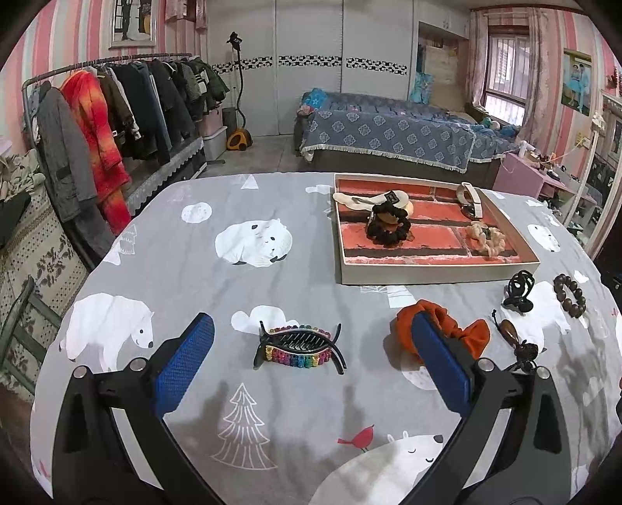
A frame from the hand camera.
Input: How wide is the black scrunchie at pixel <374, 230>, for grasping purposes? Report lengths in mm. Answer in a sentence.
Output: To grasp the black scrunchie at pixel <374, 230>, the gripper must open about 59 millimetres.
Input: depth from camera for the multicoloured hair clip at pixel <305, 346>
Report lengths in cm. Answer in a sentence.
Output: The multicoloured hair clip at pixel <305, 346> sits 20 centimetres from the camera.
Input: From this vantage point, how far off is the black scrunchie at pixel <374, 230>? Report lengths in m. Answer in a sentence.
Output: The z-distance from the camera to the black scrunchie at pixel <374, 230> is 0.33 metres.
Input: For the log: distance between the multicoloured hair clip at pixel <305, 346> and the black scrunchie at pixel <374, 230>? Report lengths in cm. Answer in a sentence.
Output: The multicoloured hair clip at pixel <305, 346> and the black scrunchie at pixel <374, 230> sit about 19 centimetres from each other.
